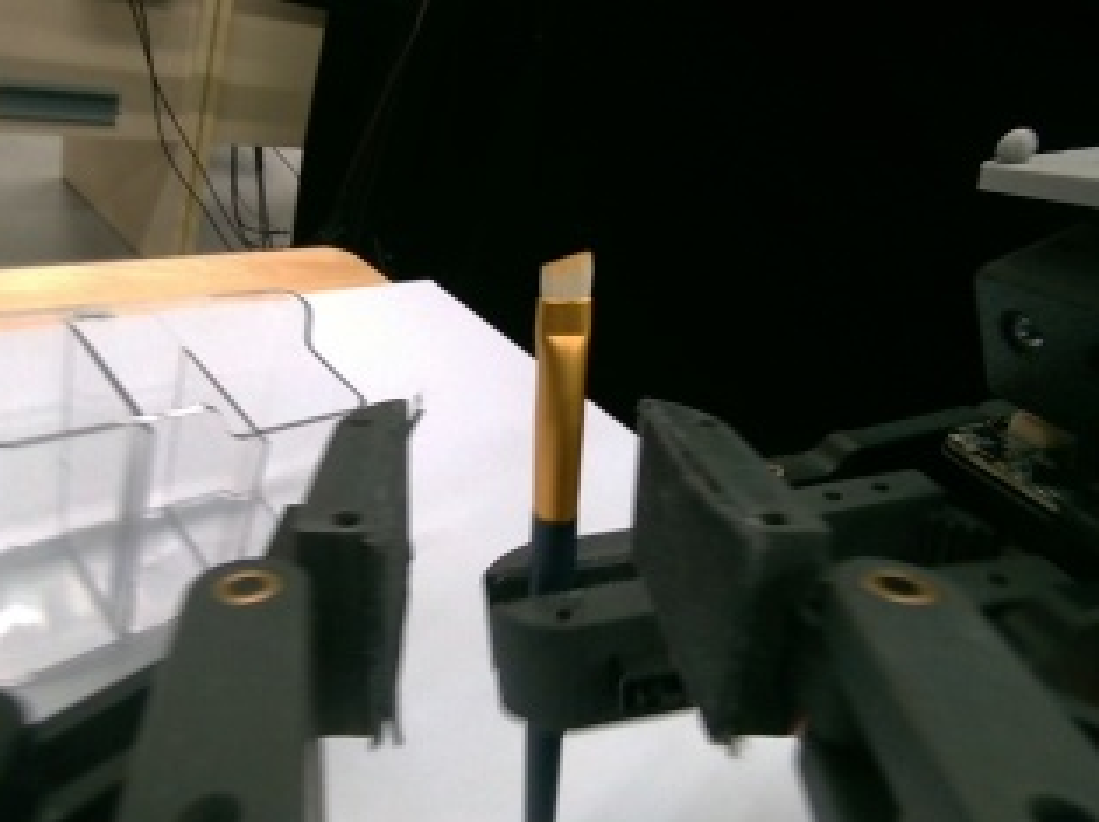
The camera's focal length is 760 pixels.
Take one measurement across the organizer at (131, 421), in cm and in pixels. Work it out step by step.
Real size ≈ 11.0 cm
Opposite edges: (135, 309), (166, 619)
Size in pixels = √((166 − 135)² + (619 − 309)²) = 312 px
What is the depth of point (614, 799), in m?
0.273
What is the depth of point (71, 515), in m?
0.214
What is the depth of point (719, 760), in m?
0.301
